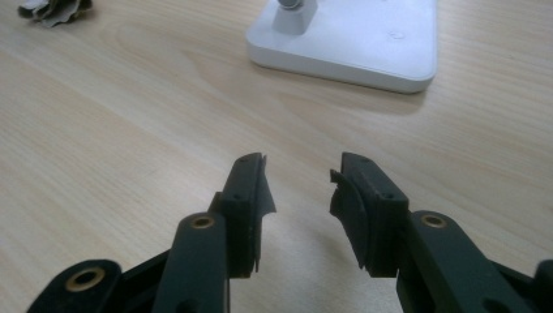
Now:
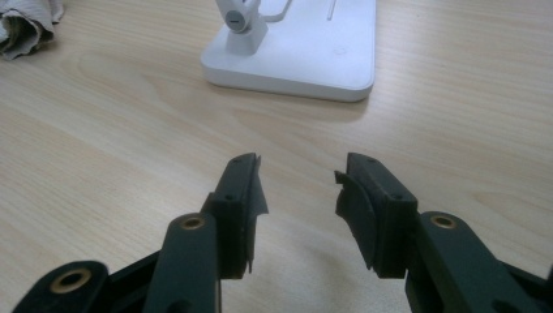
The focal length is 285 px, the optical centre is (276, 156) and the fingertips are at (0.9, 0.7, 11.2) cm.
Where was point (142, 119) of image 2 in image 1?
[183, 98]
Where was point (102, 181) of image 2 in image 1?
[142, 162]
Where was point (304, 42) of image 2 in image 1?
[357, 23]
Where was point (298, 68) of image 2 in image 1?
[351, 52]
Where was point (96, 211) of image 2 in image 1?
[137, 193]
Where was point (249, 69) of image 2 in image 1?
[297, 50]
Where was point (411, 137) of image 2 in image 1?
[473, 136]
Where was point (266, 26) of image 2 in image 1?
[316, 4]
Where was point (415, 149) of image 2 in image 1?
[479, 150]
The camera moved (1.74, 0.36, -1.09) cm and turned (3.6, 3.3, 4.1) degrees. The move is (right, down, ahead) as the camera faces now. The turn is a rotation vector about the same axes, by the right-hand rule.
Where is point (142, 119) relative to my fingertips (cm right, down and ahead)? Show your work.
Match in image 1: (183, 98)
Lens distortion: small
With the camera's turn undone = (183, 98) rotated by (-3.6, -3.3, -4.1) degrees = (162, 123)
Shift in x = 162 − 142 = 20 px
Pixels from centre = 162 − 276 = -114 px
Depth = (focal length × move right − pixels from centre × move ahead) ÷ shift = (285 × 1.74 − (-114) × (-1.09)) ÷ 20 = (495.9 − 124.26) ÷ 20 = 371.64 ÷ 20 = 18.6 cm
Right of the camera = (x − centre x) × depth ÷ focal length = (142 − 276) × 18.6 ÷ 285 = -8.7 cm
Down from the camera = (y − centre y) × depth ÷ focal length = (119 − 156) × 18.6 ÷ 285 = -2.4 cm
Offset = (right, down, depth) − fingertips = (-8.7, -2.4, 18.6) − (0.9, 0.7, 11.2) = (-9.6, -3.1, 7.4) cm
Would closing now pinch that exact spot? no
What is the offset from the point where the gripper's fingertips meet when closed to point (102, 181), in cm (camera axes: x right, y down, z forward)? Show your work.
Match in image 1: (142, 162)
Lens distortion: small
With the camera's turn undone = (142, 162) rotated by (-3.6, -3.3, -4.1) degrees = (122, 191)
Shift in x = 122 − 102 = 20 px
Pixels from centre = 122 − 276 = -154 px
Depth = (focal length × move right − pixels from centre × move ahead) ÷ shift = (285 × 1.74 − (-154) × (-1.09)) ÷ 20 = (495.9 − 167.86) ÷ 20 = 328.04 ÷ 20 = 16.4 cm
Right of the camera = (x − centre x) × depth ÷ focal length = (102 − 276) × 16.4 ÷ 285 = -10.0 cm
Down from the camera = (y − centre y) × depth ÷ focal length = (181 − 156) × 16.4 ÷ 285 = 1.4 cm
Offset = (right, down, depth) − fingertips = (-10.0, 1.4, 16.4) − (0.9, 0.7, 11.2) = (-10.9, 0.7, 5.2) cm
Would closing now pinch that exact spot? no
